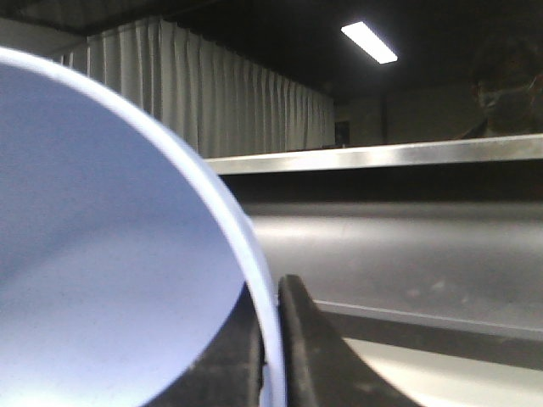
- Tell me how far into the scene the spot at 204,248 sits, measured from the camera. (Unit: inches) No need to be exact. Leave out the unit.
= 6
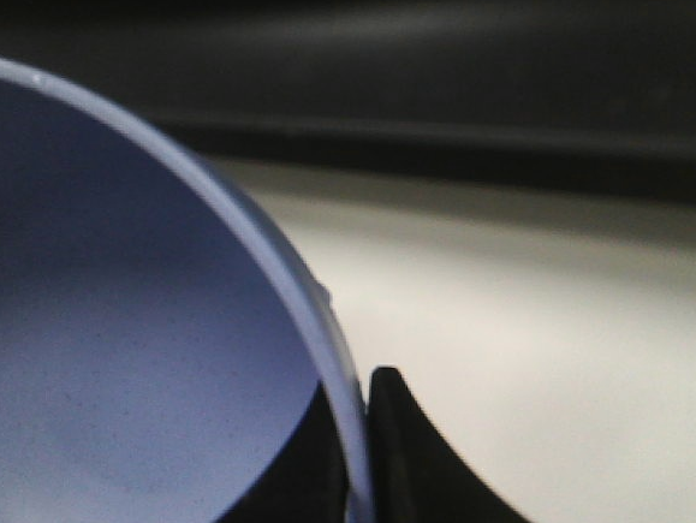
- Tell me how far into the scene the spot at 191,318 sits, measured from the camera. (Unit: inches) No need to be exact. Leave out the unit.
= 6
